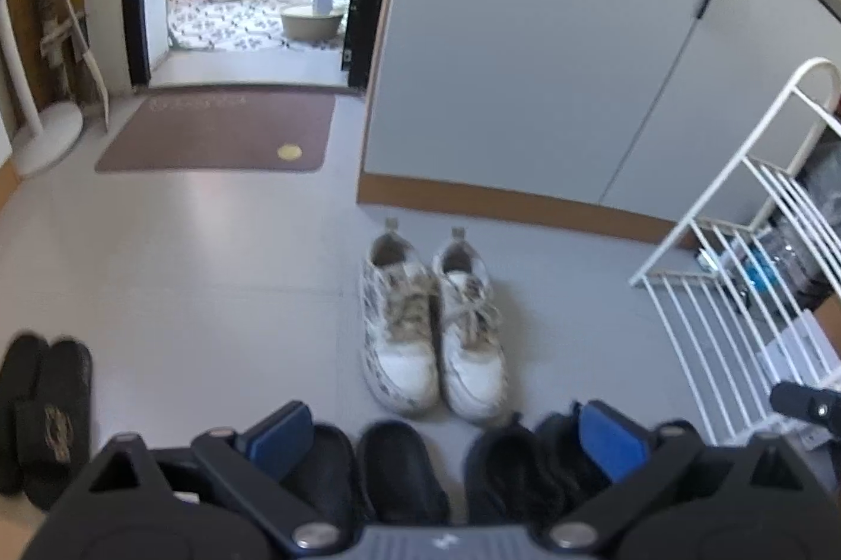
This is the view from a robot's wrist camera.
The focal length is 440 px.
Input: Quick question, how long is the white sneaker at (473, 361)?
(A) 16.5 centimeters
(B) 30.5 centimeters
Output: B
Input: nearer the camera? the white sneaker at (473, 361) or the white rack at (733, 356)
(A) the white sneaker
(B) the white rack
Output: A
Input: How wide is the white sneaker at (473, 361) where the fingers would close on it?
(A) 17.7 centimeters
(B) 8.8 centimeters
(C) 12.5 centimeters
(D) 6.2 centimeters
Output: B
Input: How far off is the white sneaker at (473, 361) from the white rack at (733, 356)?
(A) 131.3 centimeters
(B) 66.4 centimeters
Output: B
